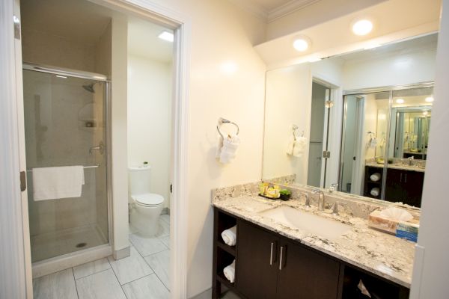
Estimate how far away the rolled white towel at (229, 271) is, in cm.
164.0
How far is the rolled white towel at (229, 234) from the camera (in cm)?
161.8
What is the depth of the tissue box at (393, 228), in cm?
120.5
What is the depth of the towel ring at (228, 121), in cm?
171.9
